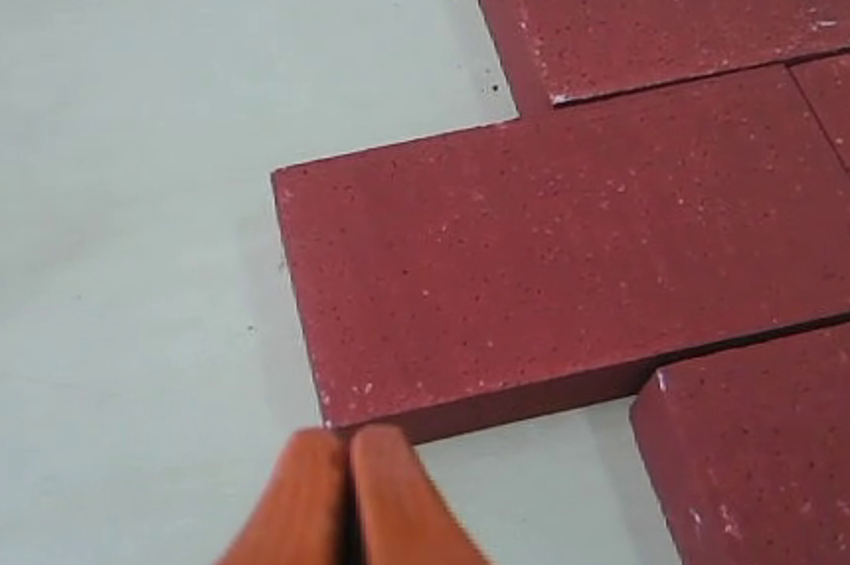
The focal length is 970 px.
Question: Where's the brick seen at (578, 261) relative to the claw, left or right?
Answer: Pretty sure it's right.

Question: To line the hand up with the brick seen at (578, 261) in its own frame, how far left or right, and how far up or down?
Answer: Move 9.6 cm right and 7.3 cm down.

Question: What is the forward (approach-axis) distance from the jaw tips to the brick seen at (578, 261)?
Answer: Something like 26.7 cm.

